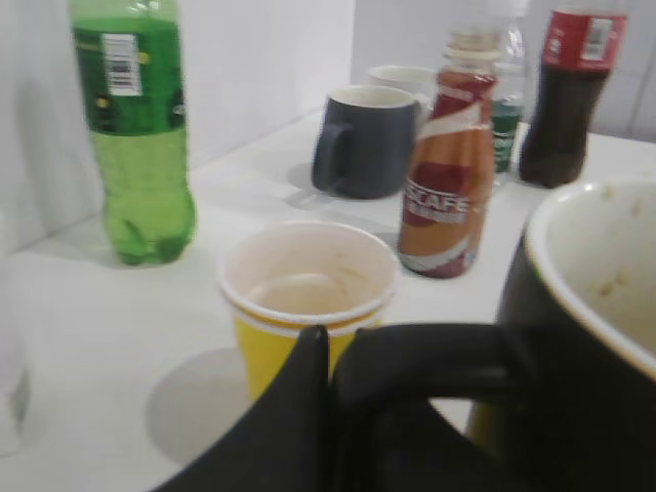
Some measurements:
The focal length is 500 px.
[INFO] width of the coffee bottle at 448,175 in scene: 48 mm.
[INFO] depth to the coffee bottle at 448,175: 309 mm.
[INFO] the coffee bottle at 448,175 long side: 156 mm.
